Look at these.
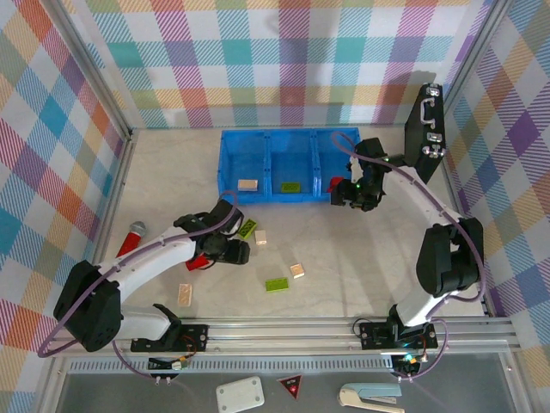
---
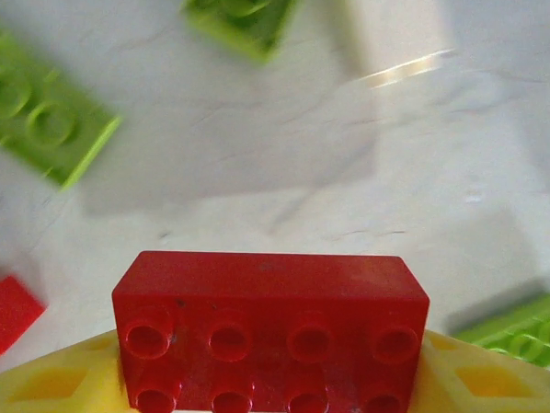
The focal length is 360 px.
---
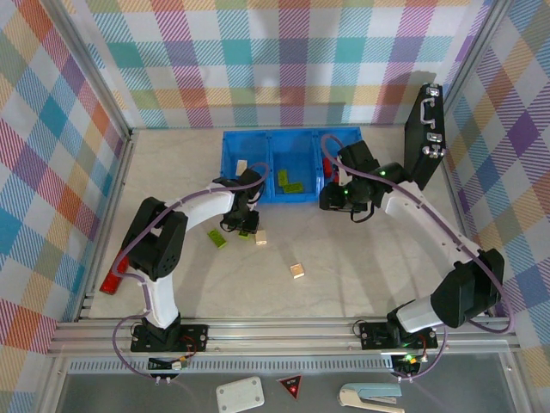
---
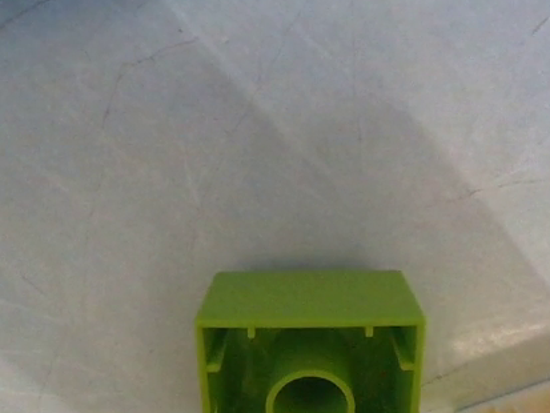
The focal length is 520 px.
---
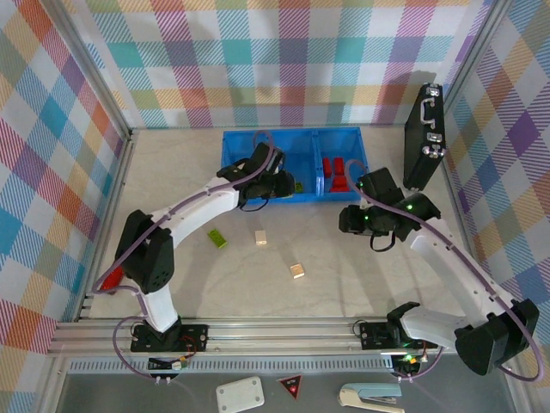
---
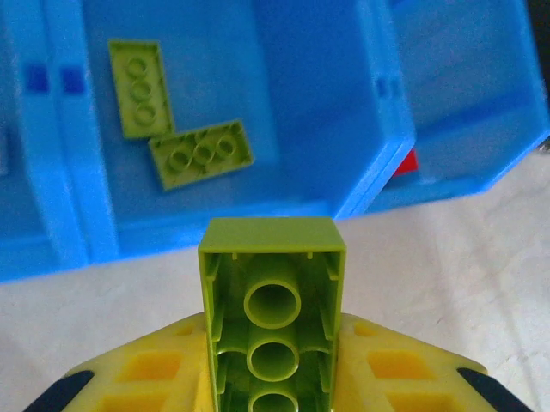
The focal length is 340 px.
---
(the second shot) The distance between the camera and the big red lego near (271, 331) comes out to 2.9 inches.
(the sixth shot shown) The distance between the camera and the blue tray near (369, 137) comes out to 7.1 inches.
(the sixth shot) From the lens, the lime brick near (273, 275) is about 3.0 inches away.
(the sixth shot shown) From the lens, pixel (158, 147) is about 8.4 inches away.
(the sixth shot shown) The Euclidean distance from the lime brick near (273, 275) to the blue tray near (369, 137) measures 5.1 inches.
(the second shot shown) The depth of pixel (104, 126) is 4.8 inches.
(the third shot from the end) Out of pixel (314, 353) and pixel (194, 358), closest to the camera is pixel (314, 353).
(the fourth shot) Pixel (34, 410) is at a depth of 4.0 inches.
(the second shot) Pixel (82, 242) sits 5.4 inches from the camera.
